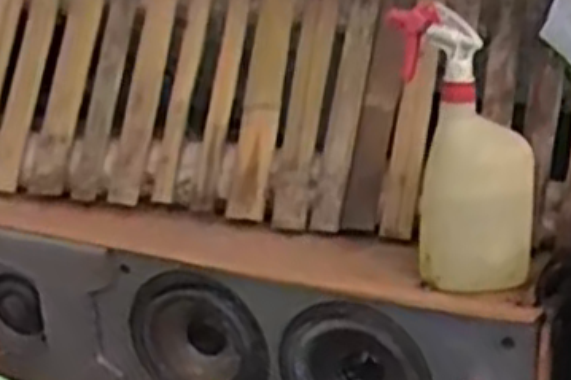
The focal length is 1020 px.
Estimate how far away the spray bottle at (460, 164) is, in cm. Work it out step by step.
Edge pixels: (445, 5), (480, 292)
Physical size ≈ 28.5 cm
Apparent size = sqrt((480 - 445)^2 + (292 - 5)^2) = 289 px
Depth = focal length * physical size / apparent size = 1020 * 28.5 / 289 = 100.6 cm
